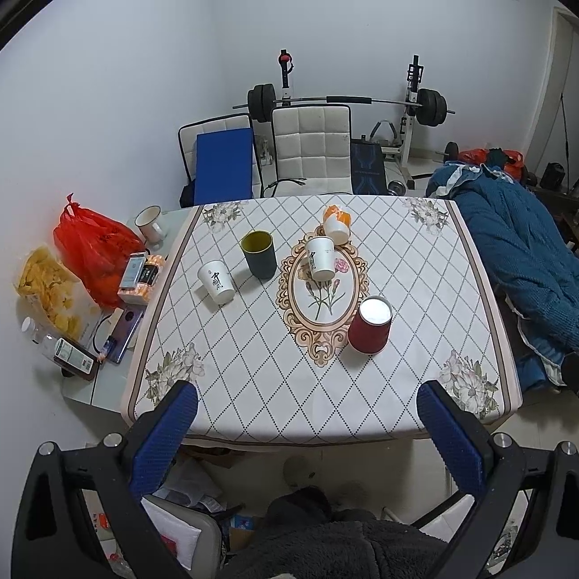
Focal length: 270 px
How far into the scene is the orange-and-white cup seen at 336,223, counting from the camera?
63.7 cm
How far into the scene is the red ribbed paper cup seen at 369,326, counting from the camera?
45.4 cm
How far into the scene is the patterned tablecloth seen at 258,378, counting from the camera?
51.1 cm
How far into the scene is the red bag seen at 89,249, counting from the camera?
53.3 cm
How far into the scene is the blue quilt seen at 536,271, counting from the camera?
96.0 cm
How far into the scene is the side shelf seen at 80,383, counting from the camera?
50.6 cm
